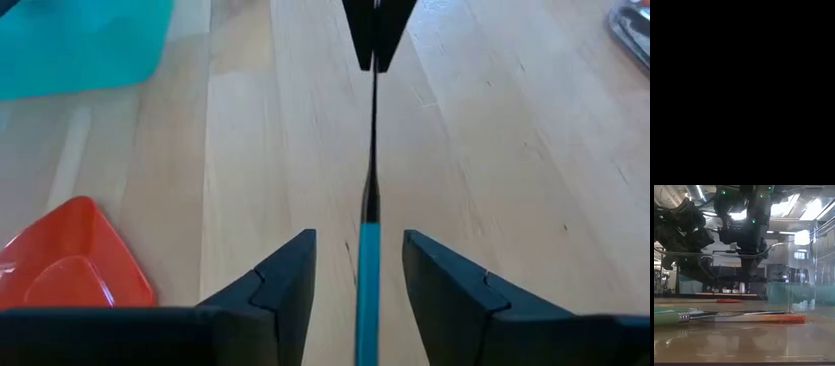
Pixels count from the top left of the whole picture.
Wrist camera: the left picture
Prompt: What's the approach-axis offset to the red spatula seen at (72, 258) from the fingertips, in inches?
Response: 1.7 in

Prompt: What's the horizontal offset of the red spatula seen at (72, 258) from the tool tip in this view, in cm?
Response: left by 13.8 cm

